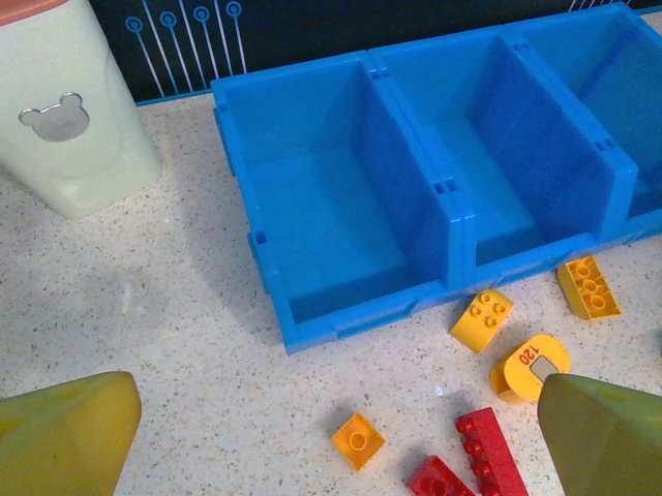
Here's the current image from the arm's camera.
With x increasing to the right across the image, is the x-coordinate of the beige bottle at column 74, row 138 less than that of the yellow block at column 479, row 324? yes
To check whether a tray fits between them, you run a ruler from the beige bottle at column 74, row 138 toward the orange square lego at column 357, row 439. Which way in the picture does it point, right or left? right
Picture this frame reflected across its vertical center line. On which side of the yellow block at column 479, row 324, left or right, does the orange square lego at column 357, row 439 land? right
